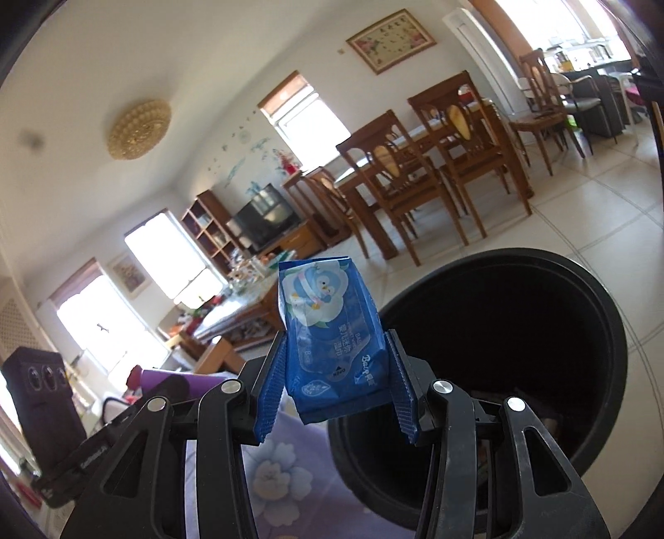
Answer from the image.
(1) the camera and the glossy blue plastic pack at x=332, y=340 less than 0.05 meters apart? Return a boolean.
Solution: false
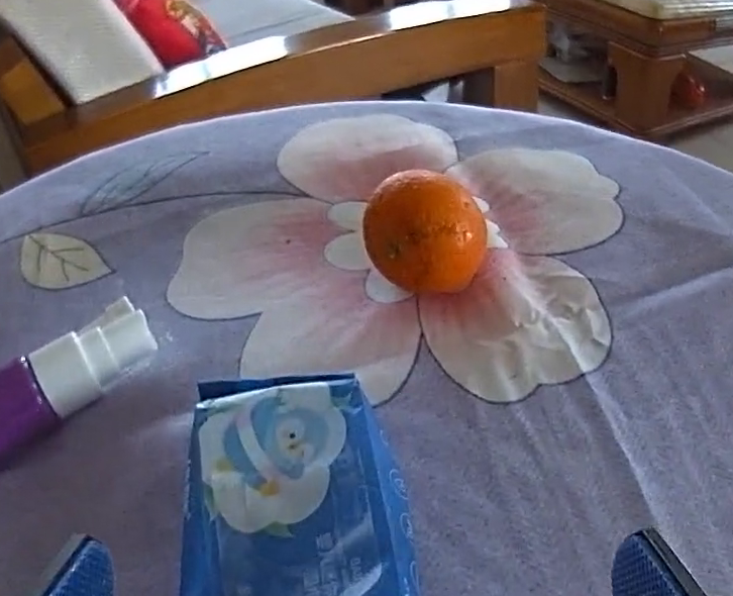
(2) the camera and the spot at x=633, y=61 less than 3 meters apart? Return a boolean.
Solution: true
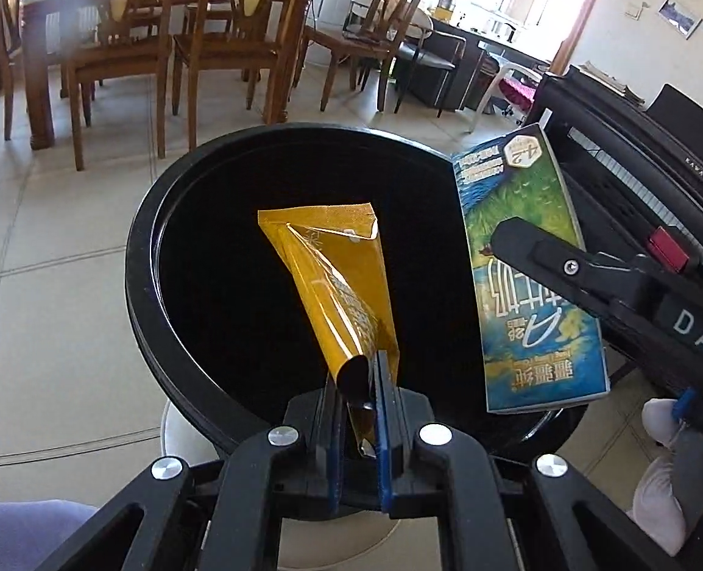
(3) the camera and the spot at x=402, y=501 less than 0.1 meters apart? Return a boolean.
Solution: true
